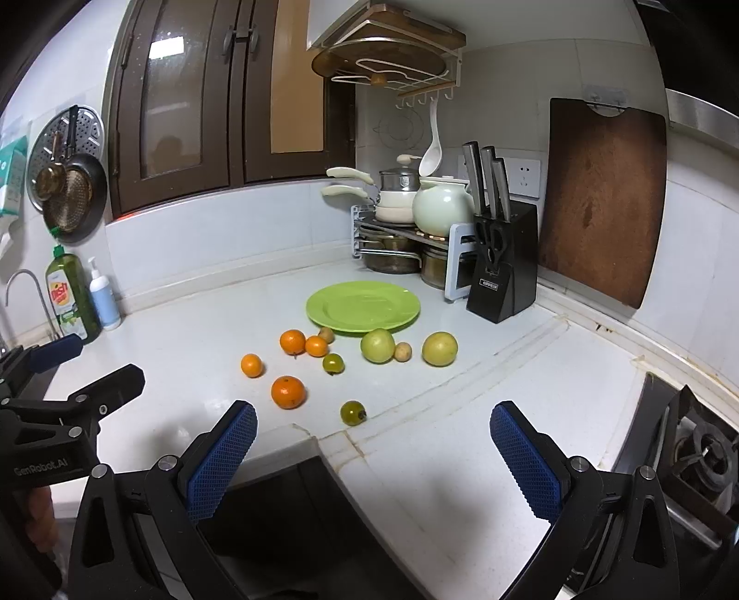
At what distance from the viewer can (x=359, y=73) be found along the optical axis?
1.613ft

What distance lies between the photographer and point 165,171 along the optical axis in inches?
21.42

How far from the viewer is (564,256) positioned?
492 millimetres

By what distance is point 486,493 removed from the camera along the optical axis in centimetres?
22.4

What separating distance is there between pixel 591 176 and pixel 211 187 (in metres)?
0.91

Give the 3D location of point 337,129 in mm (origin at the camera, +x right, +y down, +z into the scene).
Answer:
(-113, -591, 751)

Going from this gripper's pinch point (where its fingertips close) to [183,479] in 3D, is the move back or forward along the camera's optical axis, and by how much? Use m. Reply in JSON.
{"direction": "back", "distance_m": 0.072}

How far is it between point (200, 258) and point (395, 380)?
605 mm

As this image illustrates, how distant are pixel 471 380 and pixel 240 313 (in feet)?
1.53

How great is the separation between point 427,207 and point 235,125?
58.1cm

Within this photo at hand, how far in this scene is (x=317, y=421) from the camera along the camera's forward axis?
1.033ft

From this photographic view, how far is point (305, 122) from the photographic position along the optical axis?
2.299 feet

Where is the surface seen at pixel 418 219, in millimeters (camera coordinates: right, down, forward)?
(97, -213, 595)

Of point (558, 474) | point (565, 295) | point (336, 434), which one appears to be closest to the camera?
point (558, 474)

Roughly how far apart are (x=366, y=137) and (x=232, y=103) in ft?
1.38

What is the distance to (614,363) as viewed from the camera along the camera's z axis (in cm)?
38.4

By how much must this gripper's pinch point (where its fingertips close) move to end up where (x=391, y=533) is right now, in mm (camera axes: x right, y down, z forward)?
(15, 152, 65)

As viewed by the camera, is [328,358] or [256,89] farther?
[256,89]

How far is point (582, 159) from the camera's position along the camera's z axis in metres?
0.38

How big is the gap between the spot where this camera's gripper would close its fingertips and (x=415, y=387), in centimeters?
25.3

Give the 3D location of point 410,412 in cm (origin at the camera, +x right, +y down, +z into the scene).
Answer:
(4.4, 11.5, 32.9)

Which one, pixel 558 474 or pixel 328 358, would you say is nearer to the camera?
pixel 558 474

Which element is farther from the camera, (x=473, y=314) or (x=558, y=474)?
(x=473, y=314)

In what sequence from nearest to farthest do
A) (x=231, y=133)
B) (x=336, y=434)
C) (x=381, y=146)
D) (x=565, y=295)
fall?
(x=336, y=434) < (x=565, y=295) < (x=231, y=133) < (x=381, y=146)

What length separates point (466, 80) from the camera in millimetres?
533

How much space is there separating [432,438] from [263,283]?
0.59 meters

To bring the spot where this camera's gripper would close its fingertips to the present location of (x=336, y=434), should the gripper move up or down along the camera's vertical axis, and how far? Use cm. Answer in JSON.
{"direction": "down", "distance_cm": 9.5}
